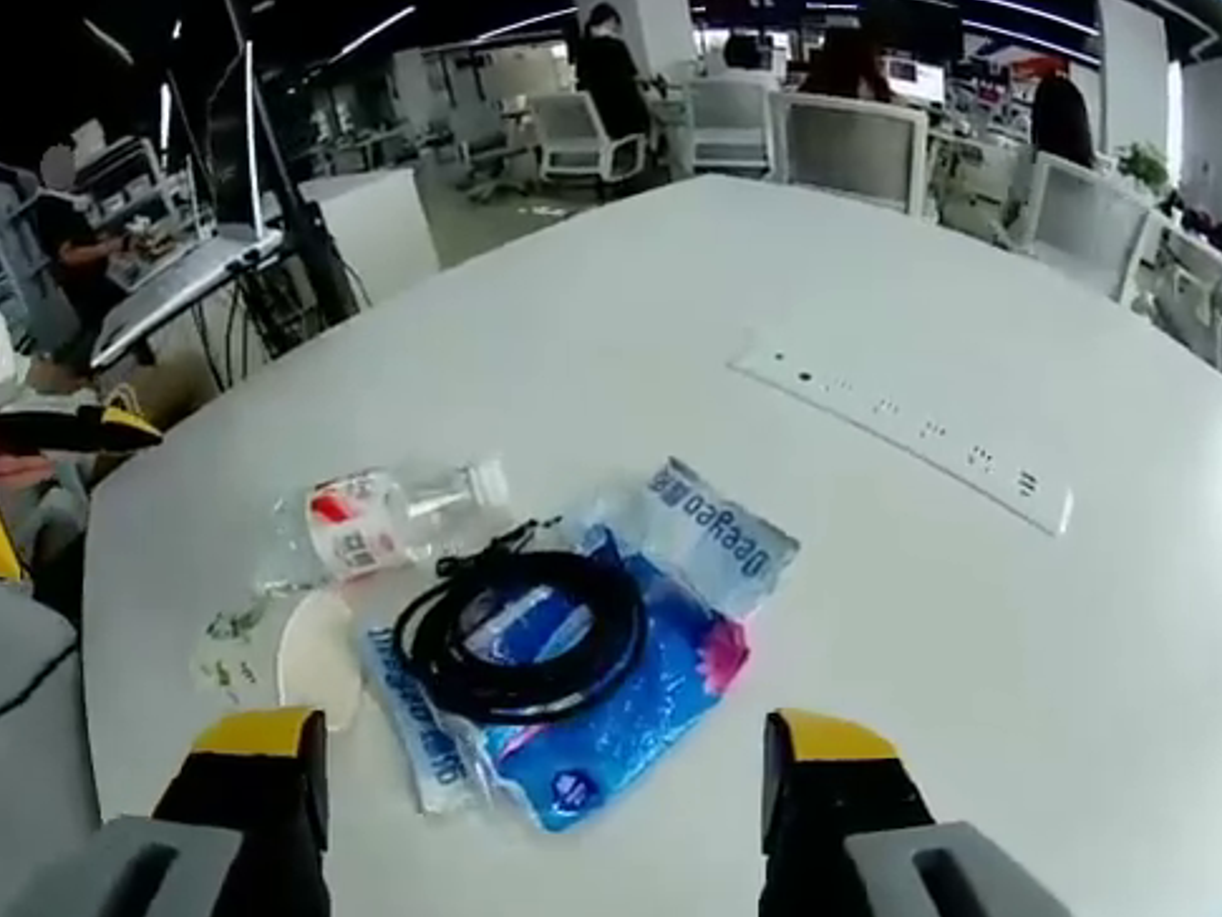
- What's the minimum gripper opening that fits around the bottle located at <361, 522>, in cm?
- 5.7cm
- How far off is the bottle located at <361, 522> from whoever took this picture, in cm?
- 28.3cm
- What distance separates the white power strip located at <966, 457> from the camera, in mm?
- 282mm
